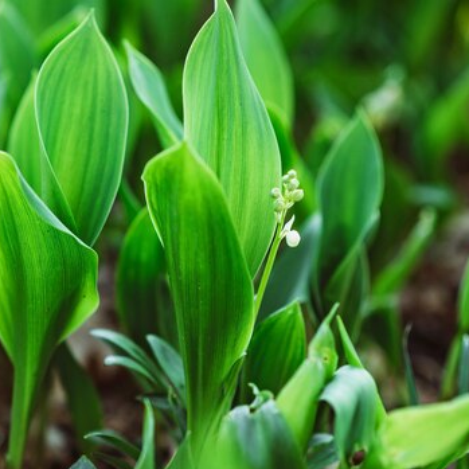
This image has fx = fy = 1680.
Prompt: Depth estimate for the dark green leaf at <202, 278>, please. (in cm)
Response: 68.0

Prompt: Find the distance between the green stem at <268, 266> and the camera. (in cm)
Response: 68.5

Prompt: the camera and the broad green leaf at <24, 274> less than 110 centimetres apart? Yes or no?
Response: yes

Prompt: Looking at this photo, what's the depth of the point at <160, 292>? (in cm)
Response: 79.7

